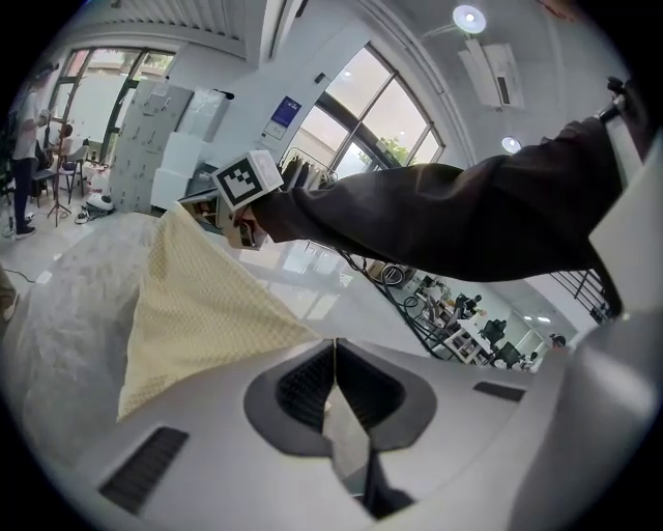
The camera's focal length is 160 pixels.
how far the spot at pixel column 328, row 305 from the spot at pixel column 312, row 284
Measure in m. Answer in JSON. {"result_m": 0.11}
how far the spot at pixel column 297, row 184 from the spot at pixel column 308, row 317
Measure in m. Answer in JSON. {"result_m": 2.43}
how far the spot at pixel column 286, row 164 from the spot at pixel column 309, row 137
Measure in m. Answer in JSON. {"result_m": 0.72}
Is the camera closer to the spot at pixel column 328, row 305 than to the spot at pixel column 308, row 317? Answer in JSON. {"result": false}
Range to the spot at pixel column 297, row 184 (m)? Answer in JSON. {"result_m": 2.32}
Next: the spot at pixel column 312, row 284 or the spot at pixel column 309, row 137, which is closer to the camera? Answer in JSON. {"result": "spot at pixel column 312, row 284"}
